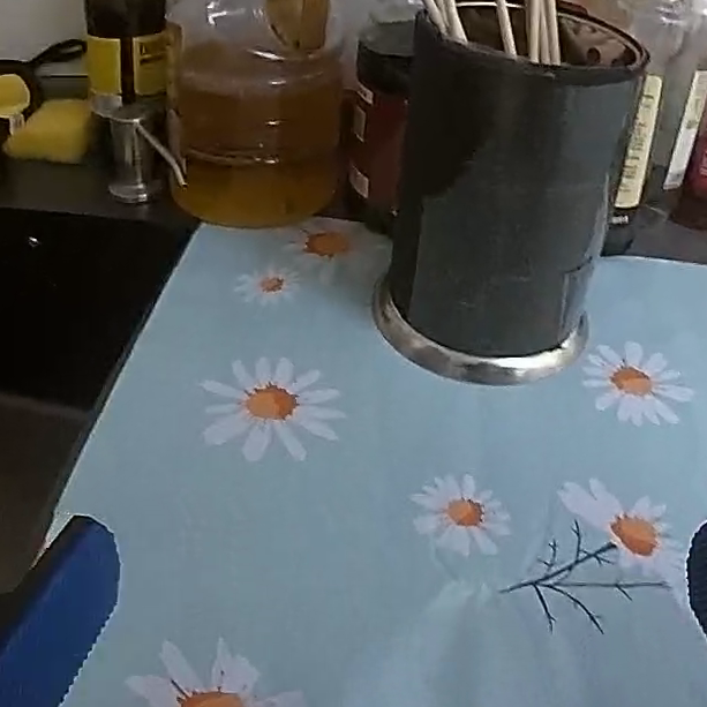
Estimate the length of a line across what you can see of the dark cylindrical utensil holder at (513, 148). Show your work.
Physical size ~ 9.6 cm
Edge pixels: (400, 178), (608, 206)
Size in pixels = sqrt((608 - 400)**2 + (206 - 178)**2) = 210 px
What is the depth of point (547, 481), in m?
0.307
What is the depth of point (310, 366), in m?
0.350
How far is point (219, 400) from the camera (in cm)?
32.5
